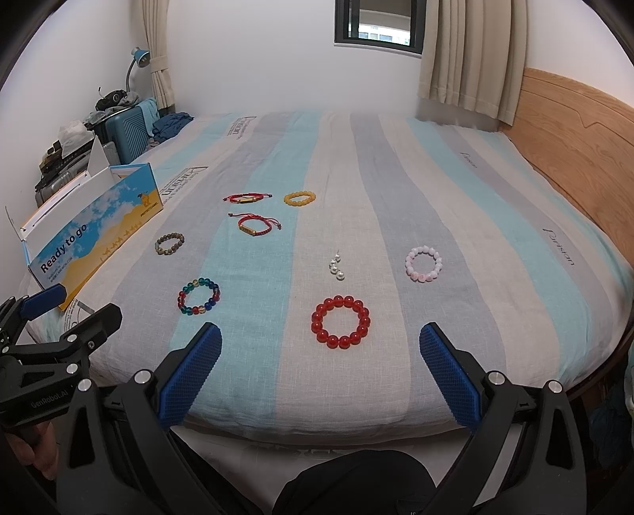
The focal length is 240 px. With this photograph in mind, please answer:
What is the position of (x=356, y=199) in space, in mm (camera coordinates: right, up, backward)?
(72, 129, -519)

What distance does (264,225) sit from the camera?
43.3 cm

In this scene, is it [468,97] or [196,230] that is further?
[468,97]

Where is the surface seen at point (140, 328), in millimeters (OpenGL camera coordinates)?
(-257, -98, -261)

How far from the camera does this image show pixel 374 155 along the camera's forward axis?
2.514 feet

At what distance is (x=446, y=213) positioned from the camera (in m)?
0.496

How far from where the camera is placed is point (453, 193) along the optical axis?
57.8 cm

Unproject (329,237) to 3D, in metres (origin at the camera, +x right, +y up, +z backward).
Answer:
(0.009, 0.035, -0.412)

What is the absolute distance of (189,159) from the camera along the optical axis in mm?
759

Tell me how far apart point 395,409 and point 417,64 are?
1.467m

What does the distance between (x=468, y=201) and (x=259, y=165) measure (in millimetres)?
597

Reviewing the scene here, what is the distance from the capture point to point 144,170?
15.30 inches

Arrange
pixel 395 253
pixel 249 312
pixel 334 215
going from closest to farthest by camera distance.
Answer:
pixel 249 312, pixel 395 253, pixel 334 215

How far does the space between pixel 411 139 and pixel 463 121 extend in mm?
605

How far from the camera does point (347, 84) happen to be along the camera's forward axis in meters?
1.061

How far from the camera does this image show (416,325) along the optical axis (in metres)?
0.293

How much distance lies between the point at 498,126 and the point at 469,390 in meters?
1.741

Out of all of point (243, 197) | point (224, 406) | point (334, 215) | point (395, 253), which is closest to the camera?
point (224, 406)

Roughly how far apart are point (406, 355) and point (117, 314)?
289 millimetres

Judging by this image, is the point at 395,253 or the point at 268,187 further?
the point at 268,187

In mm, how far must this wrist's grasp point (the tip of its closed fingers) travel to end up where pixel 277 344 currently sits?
164

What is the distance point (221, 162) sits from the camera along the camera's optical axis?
70.7cm

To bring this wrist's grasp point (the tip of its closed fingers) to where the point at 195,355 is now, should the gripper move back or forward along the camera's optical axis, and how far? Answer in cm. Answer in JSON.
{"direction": "back", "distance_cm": 4.9}

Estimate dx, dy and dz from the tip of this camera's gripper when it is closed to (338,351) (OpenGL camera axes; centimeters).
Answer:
(1.6, -7.1, -13.8)

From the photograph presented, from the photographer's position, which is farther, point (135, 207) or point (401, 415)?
point (135, 207)

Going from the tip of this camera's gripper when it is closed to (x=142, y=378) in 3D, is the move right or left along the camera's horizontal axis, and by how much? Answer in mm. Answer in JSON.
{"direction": "left", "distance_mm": 62}

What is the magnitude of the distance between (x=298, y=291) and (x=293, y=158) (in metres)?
0.533
